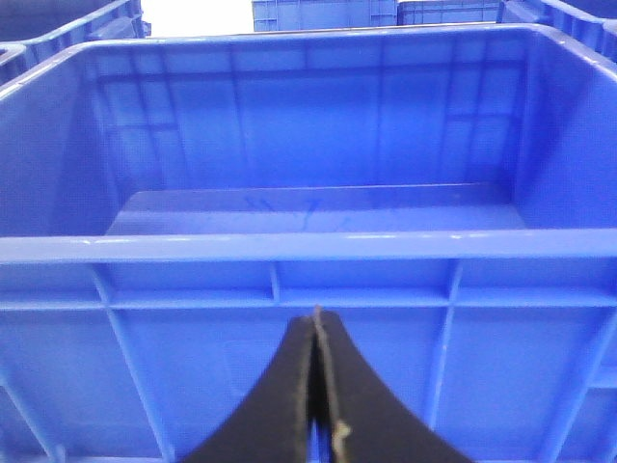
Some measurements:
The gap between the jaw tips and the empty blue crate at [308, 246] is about 0.061 meters.
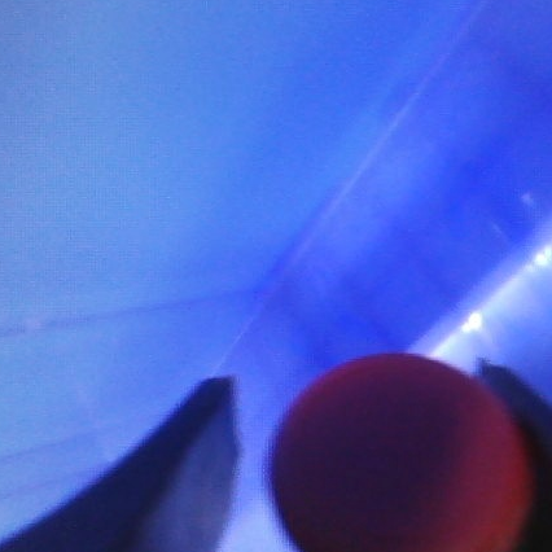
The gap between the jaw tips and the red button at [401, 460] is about 0.025 meters.
